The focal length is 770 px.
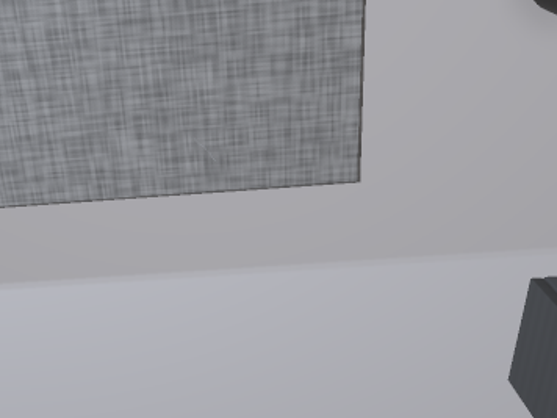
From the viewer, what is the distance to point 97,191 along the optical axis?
0.37 metres

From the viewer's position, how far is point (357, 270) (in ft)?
3.75

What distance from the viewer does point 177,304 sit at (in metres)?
1.13

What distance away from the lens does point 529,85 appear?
1054 millimetres

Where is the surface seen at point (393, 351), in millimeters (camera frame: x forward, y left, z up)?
(1209, -174, -220)

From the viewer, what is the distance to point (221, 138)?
36.5cm

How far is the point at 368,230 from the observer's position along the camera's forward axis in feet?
3.66

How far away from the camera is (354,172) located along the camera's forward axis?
1.249 ft

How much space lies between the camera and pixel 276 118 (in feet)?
1.20

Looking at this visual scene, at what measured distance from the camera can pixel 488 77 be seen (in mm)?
1042
